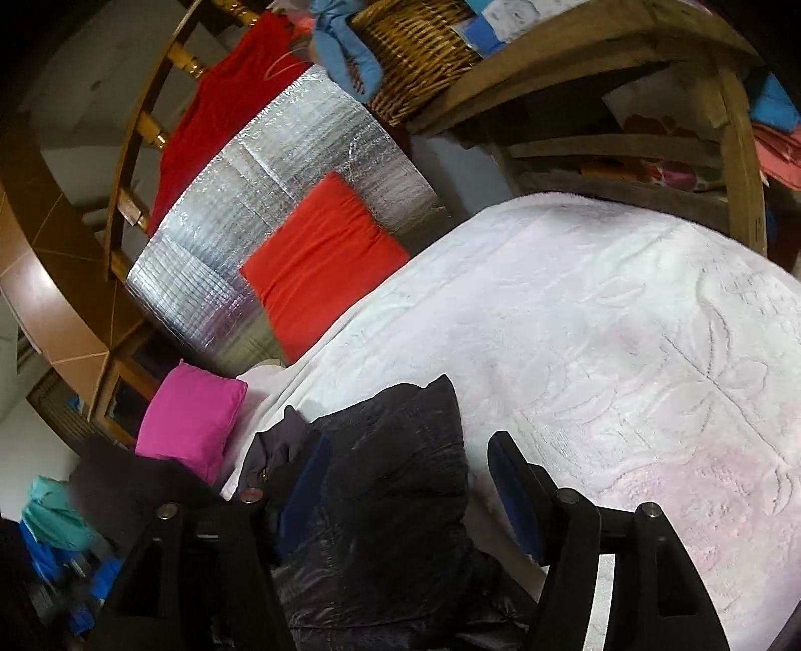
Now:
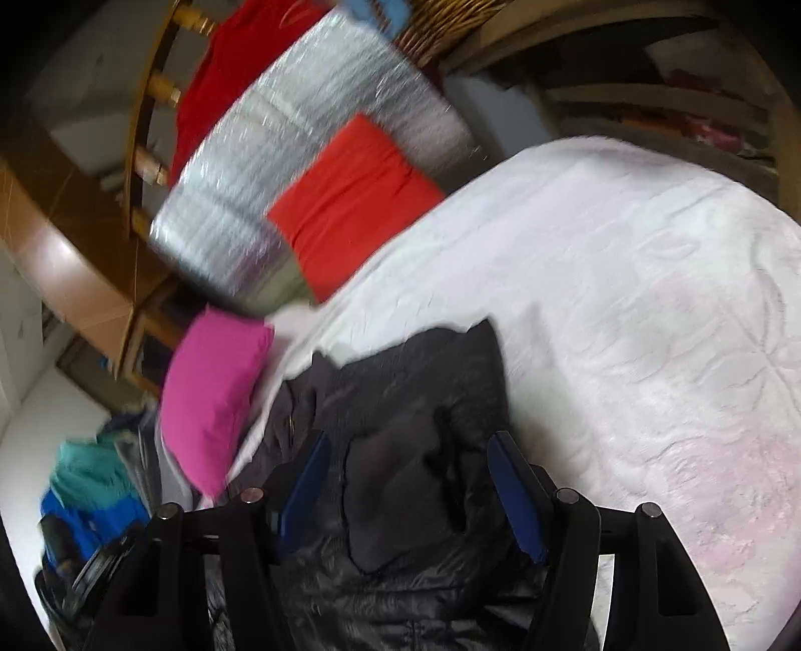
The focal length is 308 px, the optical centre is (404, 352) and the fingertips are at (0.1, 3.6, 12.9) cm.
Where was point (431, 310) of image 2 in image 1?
[396, 368]
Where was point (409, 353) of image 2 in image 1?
[375, 408]
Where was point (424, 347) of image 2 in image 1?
[389, 403]
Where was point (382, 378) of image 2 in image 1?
[350, 434]
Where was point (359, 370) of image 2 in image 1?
[330, 423]
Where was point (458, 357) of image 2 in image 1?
[419, 411]
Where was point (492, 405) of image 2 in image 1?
[451, 454]
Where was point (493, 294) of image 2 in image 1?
[453, 352]
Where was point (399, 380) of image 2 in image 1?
[367, 433]
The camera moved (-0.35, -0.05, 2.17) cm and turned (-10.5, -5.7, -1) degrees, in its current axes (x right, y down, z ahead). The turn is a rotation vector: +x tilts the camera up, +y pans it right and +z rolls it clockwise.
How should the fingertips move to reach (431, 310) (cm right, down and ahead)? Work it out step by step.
Same point in image 1: (396, 368)
Lens distortion: small
Without the rotation = (396, 368) rotated by (10.5, 5.7, 1) degrees = (427, 311)
Shift in x = 427 - 431 = -4 px, too small to triangulate
Depth: about 36.0 cm
Right of the camera = (x - centre x) * depth / focal length = (431 - 404) * 36.0 / 308 = 3.2 cm
Down from the camera = (y - centre y) * depth / focal length = (310 - 352) * 36.0 / 308 = -4.9 cm
Offset = (right, down, depth) - fingertips = (3.2, -4.9, 36.0) - (0.1, 3.6, 12.9) = (3.1, -8.5, 23.1) cm
Is that point where the fingertips would close? no
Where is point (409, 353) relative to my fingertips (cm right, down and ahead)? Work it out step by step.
Same point in image 1: (375, 408)
Lens distortion: small
Without the rotation = (375, 408) rotated by (10.5, 5.7, 1) degrees = (406, 351)
Shift in x = 406 - 409 = -3 px, too small to triangulate
Depth: about 29.8 cm
Right of the camera = (x - centre x) * depth / focal length = (409 - 404) * 29.8 / 308 = 0.5 cm
Down from the camera = (y - centre y) * depth / focal length = (353 - 352) * 29.8 / 308 = 0.1 cm
Offset = (right, down, depth) - fingertips = (0.5, 0.1, 29.8) - (0.1, 3.6, 12.9) = (0.4, -3.5, 16.9) cm
Is that point where the fingertips would close? no
